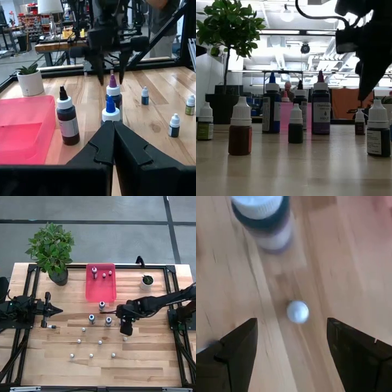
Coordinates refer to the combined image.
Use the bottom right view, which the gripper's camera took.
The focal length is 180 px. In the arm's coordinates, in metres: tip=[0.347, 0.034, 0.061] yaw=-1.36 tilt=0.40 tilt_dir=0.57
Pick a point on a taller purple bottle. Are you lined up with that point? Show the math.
Taller purple bottle: at (261, 218)
Going straight down, the gripper lands at: (297, 315)
Error right in the image ~ -0.017 m
Error up in the image ~ 0.059 m
Image right, in the arm's axes = (cos(yaw), sin(yaw)) = (cos(-1.36), sin(-1.36)) = (0.209, -0.978)
Image up, in the arm's axes = (-sin(yaw), cos(yaw)) = (0.978, 0.209)
Move = error right * image right + error up * image up = -0.017 * (0.209, -0.978) + 0.059 * (0.978, 0.209) = (0.054, 0.029) m
Target = tip + move = (0.347, 0.034) + (0.054, 0.029) = (0.401, 0.063) m
Distance to move = sqrt(0.054**2 + 0.029**2) = 0.061 m
Lined up (within 0.02 m)? 0.061 >= 0.02, so no
